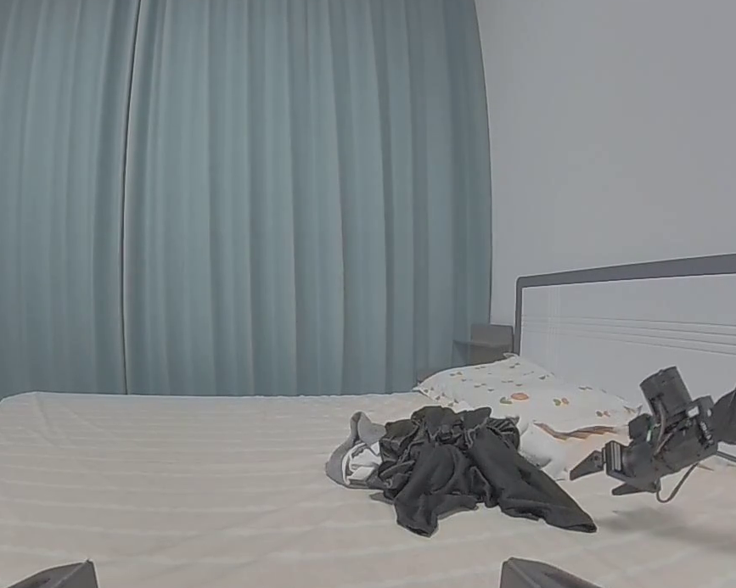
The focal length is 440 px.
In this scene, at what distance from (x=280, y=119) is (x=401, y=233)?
76.6 centimetres

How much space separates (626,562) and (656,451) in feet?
0.503

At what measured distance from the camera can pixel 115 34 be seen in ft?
5.950

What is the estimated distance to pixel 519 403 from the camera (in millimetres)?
1122

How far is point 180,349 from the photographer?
1.836m

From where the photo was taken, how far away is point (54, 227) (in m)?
1.732

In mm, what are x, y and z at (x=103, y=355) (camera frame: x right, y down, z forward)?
(-1192, 257, 1753)

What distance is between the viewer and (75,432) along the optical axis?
94.9 cm

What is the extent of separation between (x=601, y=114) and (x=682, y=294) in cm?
66.0

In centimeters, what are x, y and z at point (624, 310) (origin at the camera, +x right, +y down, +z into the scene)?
(74.1, 3.0, 120.3)

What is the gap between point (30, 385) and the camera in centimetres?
168.0

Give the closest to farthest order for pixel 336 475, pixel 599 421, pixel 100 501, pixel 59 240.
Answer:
pixel 100 501 < pixel 336 475 < pixel 599 421 < pixel 59 240

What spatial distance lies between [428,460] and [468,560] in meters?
0.222

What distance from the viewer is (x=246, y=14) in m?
1.946

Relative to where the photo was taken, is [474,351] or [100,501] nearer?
[100,501]

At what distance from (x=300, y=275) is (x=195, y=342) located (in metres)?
0.562

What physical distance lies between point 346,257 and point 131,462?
1374mm

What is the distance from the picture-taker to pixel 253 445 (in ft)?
3.196

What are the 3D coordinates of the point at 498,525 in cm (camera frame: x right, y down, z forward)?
(21.0, 34.6, 61.2)

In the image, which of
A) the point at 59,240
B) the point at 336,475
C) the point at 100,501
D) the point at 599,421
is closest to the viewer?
the point at 100,501

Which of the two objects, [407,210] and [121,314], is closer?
[121,314]

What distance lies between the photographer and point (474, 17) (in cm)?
218.3

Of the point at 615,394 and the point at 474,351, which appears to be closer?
the point at 615,394
